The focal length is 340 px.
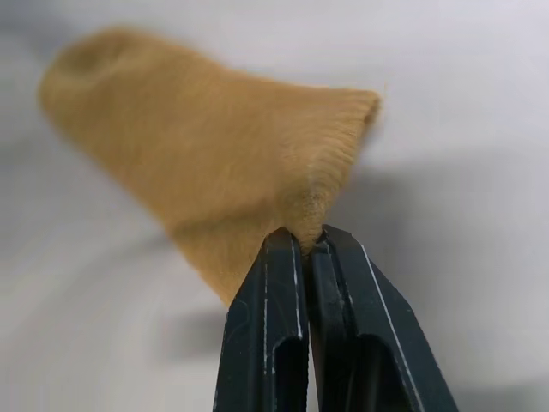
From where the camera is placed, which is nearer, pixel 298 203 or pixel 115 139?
pixel 298 203

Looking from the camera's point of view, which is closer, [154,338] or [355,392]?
[355,392]

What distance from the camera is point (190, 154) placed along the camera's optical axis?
0.13 m

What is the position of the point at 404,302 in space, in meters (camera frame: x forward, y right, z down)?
(0.064, 0.025, 0.018)

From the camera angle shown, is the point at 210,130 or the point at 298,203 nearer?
the point at 298,203

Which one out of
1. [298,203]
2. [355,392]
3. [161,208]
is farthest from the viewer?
[161,208]

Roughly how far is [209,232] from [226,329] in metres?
0.06

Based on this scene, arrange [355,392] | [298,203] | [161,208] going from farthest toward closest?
1. [161,208]
2. [298,203]
3. [355,392]

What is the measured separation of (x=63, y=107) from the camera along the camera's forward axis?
0.15 meters

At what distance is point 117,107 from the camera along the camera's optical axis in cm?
14.5

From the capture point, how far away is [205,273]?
11.2cm

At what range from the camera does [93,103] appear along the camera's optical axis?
0.482 feet

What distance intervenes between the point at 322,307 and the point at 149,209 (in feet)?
0.28

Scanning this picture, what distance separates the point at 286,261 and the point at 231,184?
5.2 centimetres

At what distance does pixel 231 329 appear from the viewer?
60 mm

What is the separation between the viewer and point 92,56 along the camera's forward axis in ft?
0.52

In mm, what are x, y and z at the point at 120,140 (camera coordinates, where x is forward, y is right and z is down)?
(140, -62, -27)

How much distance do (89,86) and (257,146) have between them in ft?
0.30

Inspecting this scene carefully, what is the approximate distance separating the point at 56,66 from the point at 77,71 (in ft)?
0.04

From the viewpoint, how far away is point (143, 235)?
125 millimetres

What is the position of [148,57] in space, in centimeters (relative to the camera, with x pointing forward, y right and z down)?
(15.5, -5.6, -6.9)

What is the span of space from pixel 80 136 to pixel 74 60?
0.04 m

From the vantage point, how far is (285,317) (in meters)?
0.06
